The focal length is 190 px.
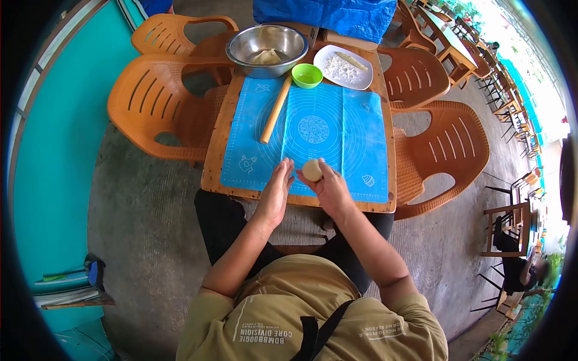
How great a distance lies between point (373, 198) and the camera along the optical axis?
1.681 ft

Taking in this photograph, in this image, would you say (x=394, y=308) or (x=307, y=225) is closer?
(x=394, y=308)

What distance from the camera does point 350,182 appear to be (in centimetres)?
51.8

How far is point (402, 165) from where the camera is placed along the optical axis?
89.5cm

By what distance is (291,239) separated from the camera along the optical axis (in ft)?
3.442

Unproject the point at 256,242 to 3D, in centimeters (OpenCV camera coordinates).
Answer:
(-7.3, 12.8, 35.8)

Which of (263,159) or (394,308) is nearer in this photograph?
(394,308)

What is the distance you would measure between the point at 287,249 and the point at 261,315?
39.8 centimetres

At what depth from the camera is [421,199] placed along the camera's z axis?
1.191 metres

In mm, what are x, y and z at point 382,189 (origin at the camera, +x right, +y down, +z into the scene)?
(273, 30, 520)

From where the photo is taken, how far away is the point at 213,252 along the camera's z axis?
503mm

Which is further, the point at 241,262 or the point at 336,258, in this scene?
the point at 336,258

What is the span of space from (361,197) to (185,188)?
3.376 ft

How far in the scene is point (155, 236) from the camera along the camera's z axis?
95.3cm

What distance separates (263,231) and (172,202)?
0.965 m

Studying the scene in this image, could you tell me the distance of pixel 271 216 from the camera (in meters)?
0.351

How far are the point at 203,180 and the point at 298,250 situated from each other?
393mm

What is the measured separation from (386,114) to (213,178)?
61.3 centimetres

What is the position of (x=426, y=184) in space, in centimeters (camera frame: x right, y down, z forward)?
(106.5, 3.7, 119.2)

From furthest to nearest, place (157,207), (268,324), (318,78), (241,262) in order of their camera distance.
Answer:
(157,207), (318,78), (241,262), (268,324)

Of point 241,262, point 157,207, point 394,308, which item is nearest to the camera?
point 394,308

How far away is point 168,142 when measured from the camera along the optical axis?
108.4 cm

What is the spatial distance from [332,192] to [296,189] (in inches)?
5.42
